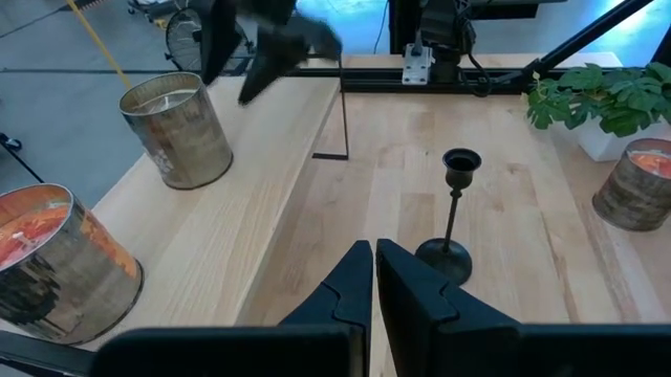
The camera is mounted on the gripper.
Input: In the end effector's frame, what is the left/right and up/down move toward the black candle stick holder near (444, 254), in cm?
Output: Right by 11.6cm; down by 15.6cm.
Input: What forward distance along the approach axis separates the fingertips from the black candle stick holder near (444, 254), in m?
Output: 0.262m.
